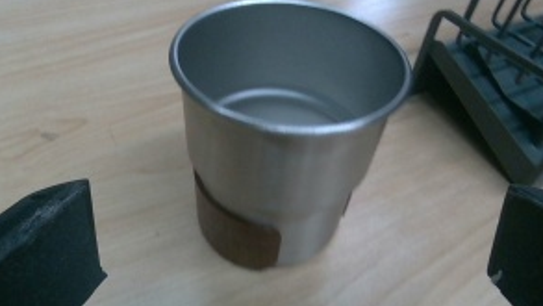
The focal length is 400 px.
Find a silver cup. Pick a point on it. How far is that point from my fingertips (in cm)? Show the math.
Where the fingertips would meet: pixel (290, 210), depth ~ 11.4 cm
Silver cup: pixel (291, 76), depth ~ 18.0 cm
Forward = object depth - fingertip depth = 18.0 - 11.4 = 6.6 cm
Right of the fingertips ~ 0.6 cm
Down from the fingertips ~ -5.5 cm
Straight-line distance = sqrt(forward**2 + right**2 + down**2) = sqrt(6.6**2 + 0.6**2 + (-5.5)**2) = 8.6 cm
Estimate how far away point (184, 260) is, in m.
0.176
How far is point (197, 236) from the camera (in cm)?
18.4
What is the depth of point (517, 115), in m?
0.214
